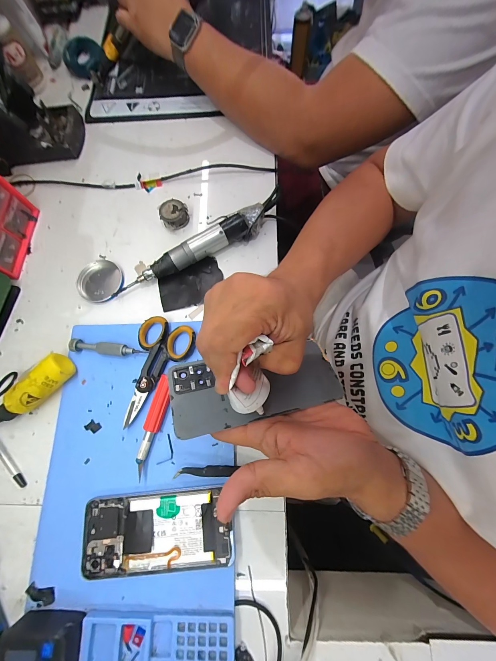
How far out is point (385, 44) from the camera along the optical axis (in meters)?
0.341

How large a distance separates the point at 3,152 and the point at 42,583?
2.048 ft

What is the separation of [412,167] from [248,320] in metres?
0.262

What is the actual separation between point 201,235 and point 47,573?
437mm

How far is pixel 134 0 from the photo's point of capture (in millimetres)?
427

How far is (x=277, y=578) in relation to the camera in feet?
0.928

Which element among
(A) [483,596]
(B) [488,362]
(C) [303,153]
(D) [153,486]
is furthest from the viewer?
(C) [303,153]

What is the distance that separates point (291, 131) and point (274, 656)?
2.102ft

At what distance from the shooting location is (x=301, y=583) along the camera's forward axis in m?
0.357

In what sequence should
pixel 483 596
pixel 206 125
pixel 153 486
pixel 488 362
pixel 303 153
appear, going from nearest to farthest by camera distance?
pixel 488 362
pixel 483 596
pixel 153 486
pixel 303 153
pixel 206 125

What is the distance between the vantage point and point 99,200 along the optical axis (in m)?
0.437

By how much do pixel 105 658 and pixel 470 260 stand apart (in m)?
0.497

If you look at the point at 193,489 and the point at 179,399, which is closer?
the point at 179,399

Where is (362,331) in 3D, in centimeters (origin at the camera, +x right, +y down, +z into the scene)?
(13.7, 0.2, 31.7)

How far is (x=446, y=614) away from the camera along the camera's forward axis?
0.295m

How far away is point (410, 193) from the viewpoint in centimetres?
29.1

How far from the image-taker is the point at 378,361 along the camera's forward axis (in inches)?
11.56

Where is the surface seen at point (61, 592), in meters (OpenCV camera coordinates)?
(-0.201, 0.281, 0.284)

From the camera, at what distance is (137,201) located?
0.437 meters

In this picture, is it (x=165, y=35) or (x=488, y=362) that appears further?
(x=165, y=35)

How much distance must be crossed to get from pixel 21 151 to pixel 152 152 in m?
0.216

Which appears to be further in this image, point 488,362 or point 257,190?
point 257,190

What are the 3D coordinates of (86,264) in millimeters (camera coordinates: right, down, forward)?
(-245, -100, 400)
